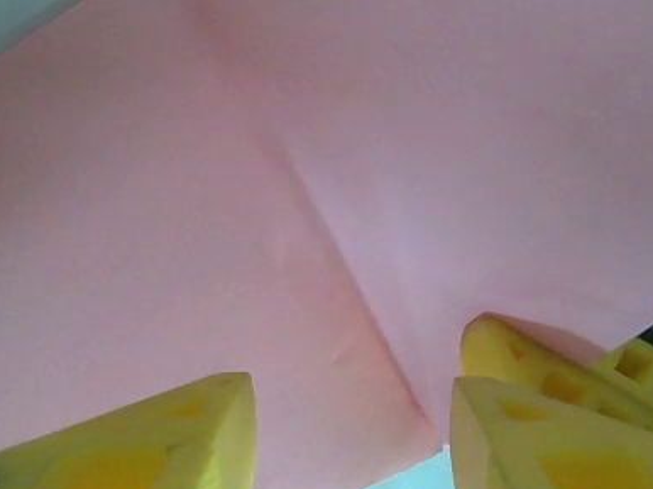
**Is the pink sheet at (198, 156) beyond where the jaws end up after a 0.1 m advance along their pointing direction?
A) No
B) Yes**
A) No

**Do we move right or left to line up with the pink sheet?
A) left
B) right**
A) left

